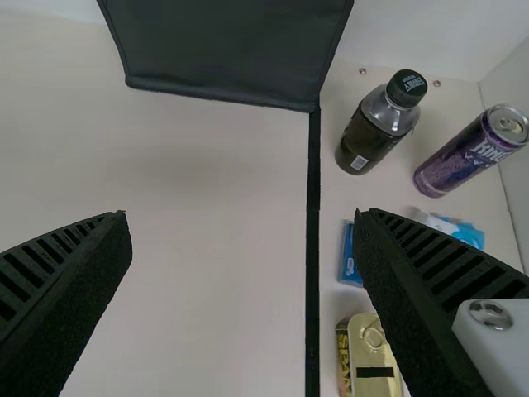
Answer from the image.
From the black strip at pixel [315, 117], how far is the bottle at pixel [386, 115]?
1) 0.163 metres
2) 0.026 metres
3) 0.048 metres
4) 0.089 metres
1
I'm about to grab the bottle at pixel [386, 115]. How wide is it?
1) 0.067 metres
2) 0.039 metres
1
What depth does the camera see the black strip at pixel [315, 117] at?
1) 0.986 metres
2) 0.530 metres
2
